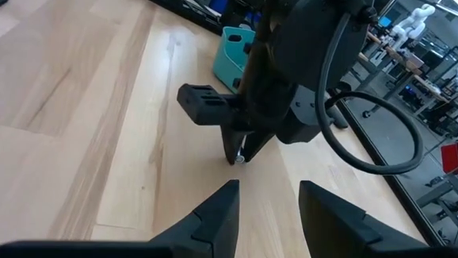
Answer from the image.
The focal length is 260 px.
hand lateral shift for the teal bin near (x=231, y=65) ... left by 1.5 inches
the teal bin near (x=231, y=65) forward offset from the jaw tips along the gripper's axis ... 14.8 inches
